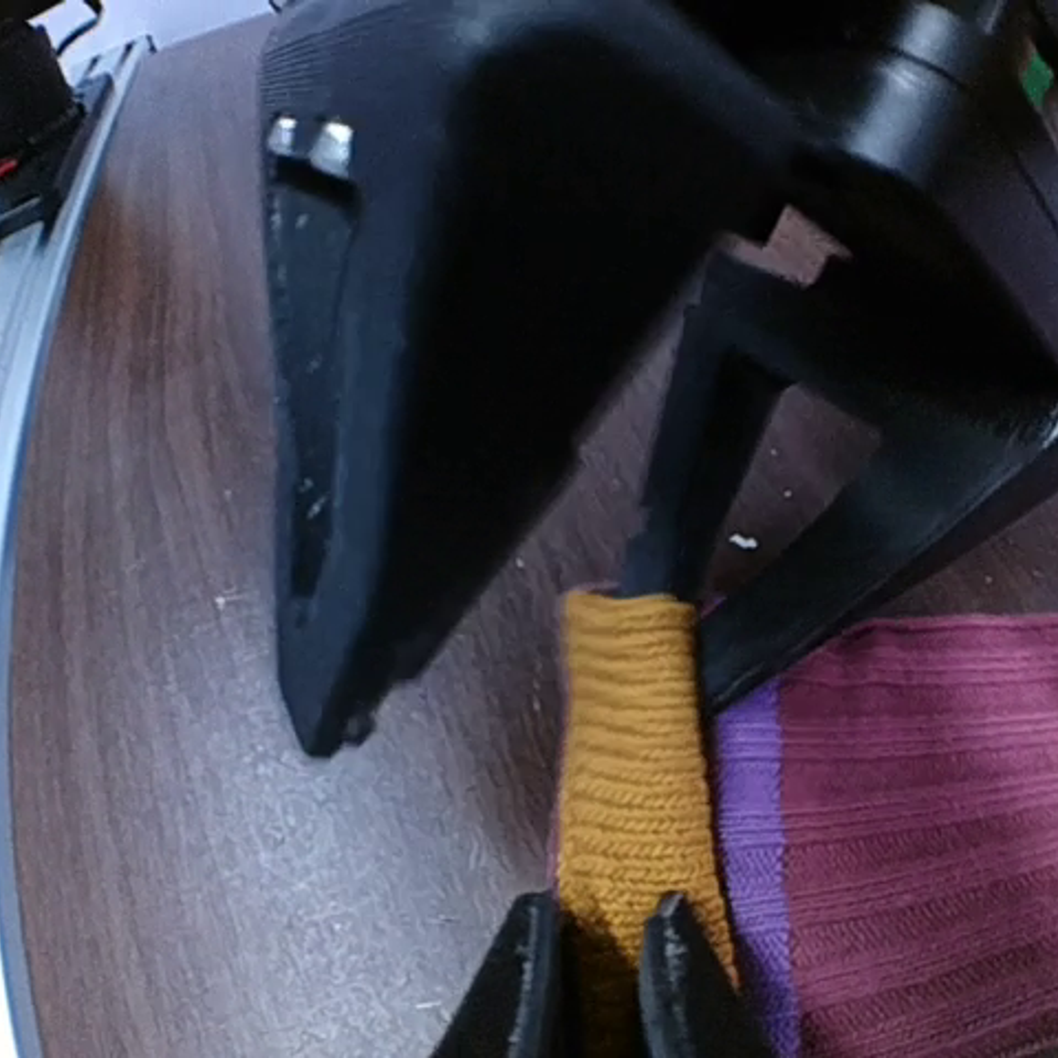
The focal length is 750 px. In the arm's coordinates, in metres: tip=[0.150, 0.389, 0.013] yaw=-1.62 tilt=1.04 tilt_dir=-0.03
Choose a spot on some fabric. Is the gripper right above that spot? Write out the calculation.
Fabric: at (633, 794)
Going straight down, the gripper lands at: (600, 924)
Offset right in the picture: about 0.005 m
Offset up in the picture: about 0.018 m
Picture right, in the arm's axes = (cos(yaw), sin(yaw)) = (cos(-1.62), sin(-1.62)) = (-0.049, -0.999)
Picture up, in the arm's axes = (-sin(yaw), cos(yaw)) = (0.999, -0.049)
Move = offset right * picture right + offset up * picture up = 0.005 * (-0.049, -0.999) + 0.018 * (0.999, -0.049) = (0.018, -0.006) m
Goal = tip + move = (0.150, 0.389) + (0.018, -0.006) = (0.168, 0.383) m
Length of the move = sqrt(0.018^2 + (-0.006)^2) = 0.019 m
Lined up (within 0.02 m)? 0.019 < 0.02, so yes
